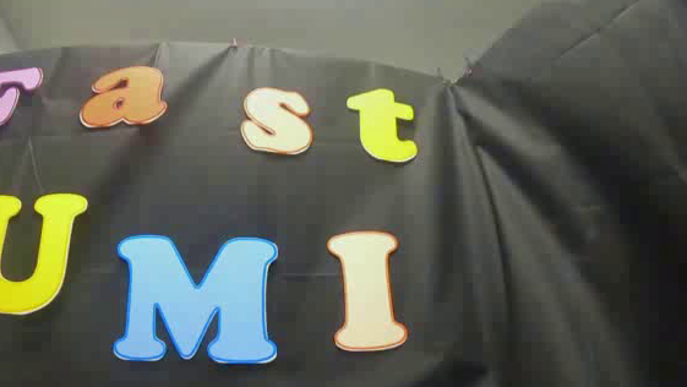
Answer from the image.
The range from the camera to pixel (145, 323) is 26.3 in.
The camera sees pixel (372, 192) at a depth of 37.6 in.
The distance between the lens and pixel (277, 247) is 32.6 in.
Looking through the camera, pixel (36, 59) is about 34.5 in away.
